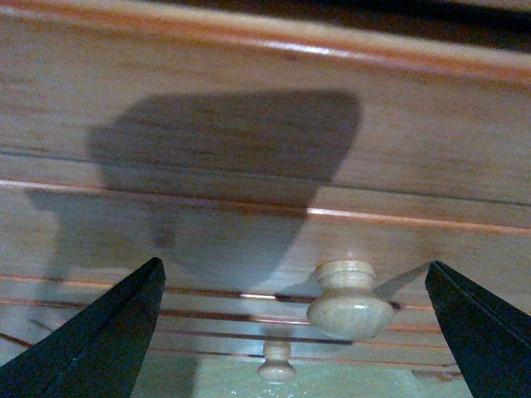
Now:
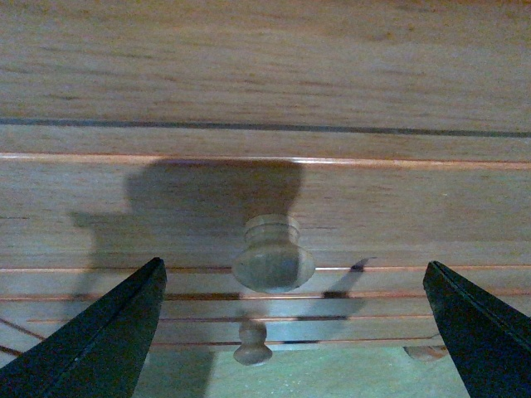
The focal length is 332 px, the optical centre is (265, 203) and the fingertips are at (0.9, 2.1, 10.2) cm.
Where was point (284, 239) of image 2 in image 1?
[365, 288]
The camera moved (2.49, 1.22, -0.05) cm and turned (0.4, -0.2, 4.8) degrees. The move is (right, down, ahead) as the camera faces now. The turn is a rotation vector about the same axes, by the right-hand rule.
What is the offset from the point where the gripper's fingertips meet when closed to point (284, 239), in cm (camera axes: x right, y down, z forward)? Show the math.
Same point in image 1: (365, 288)
Lens distortion: small
With the camera's turn undone = (365, 288) rotated by (-0.4, 0.2, -4.8) degrees = (373, 282)
Disparity in x = 373 - 284 = 89 px
Pixels from centre = 373 - 265 = 108 px
Depth = (focal length * move right - pixels from centre * move ahead) / disparity = (332 * 2.49 - 108 * (-0.05)) / 89 = (826.68 - (-5.4)) / 89 = 832.08 / 89 = 9.3 cm
Right of the camera = (x - centre x) * depth / focal length = (284 - 265) * 9.3 / 332 = 0.5 cm
Down from the camera = (y - centre y) * depth / focal length = (239 - 203) * 9.3 / 332 = 1.0 cm
Offset = (right, down, depth) - fingertips = (0.5, 1.0, 9.3) - (0.9, 2.1, 10.2) = (-0.4, -1.1, -0.9) cm
Is that point where the fingertips would close? maybe
